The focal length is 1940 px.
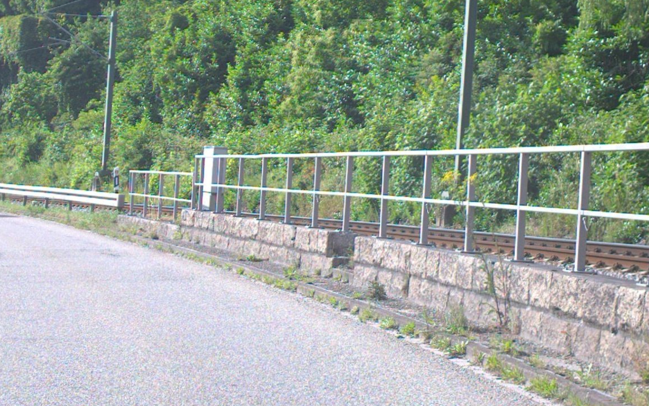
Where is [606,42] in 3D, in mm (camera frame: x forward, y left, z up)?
(43048, -6232, 3526)

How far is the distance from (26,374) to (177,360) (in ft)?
4.84

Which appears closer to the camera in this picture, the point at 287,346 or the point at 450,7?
the point at 287,346

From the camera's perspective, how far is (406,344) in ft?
56.2

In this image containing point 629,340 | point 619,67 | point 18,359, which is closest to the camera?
point 629,340

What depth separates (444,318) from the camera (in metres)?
17.1

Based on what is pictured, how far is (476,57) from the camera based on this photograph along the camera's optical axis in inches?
2126

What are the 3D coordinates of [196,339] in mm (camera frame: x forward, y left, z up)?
(17383, 1150, -1218)

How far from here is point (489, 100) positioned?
48.9 metres

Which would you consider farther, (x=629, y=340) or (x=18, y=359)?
(x=18, y=359)

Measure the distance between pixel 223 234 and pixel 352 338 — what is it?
59.0ft

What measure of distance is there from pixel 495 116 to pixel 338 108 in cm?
2145

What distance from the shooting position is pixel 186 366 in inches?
598

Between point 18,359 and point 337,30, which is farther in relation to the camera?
point 337,30

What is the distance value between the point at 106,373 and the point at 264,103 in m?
56.2

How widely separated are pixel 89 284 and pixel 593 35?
20827mm

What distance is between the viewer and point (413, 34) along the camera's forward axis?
59.1m

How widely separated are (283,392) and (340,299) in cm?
879

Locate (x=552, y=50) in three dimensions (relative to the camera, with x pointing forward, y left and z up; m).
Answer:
(51.28, -5.98, 3.99)

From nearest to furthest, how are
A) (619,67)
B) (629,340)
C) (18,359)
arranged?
1. (629,340)
2. (18,359)
3. (619,67)

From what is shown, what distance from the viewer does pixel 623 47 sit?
140 ft

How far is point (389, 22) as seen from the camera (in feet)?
199

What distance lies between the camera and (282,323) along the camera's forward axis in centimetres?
1912
